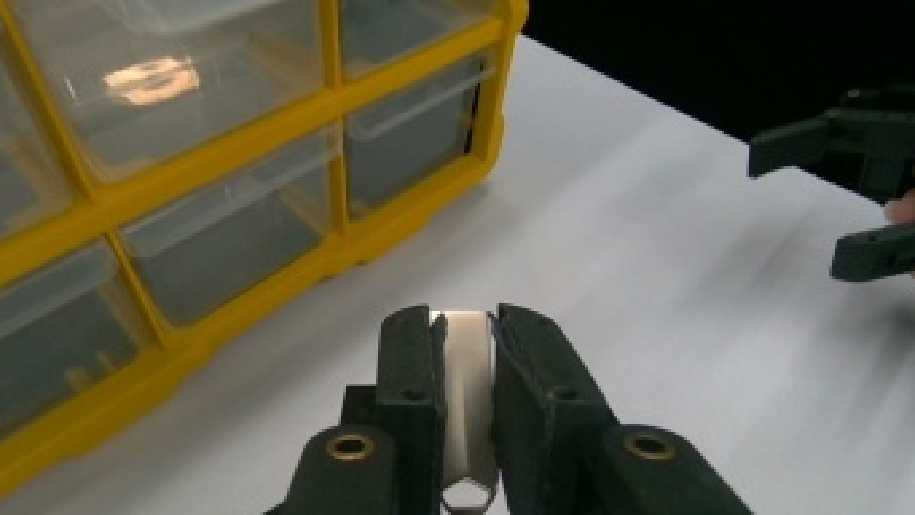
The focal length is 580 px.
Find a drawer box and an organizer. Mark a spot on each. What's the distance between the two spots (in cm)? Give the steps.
Drawer box: pixel (218, 240), depth ≈ 28.4 cm
Organizer: pixel (124, 164), depth ≈ 22.3 cm
Gap across the image ≈ 2.7 cm
Depth gap = 28.4 − 22.3 = 6.1 cm
Distance = √(gap across the image² + depth gap²) = √(2.7² + 6.1²) = 6.7 cm
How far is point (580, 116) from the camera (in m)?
0.486
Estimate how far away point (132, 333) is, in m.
0.278
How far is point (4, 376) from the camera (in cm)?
24.1
